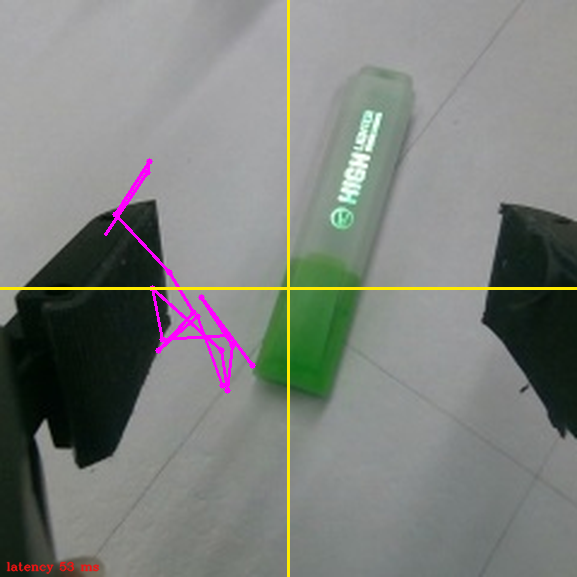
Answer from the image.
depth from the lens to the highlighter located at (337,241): 17 cm.
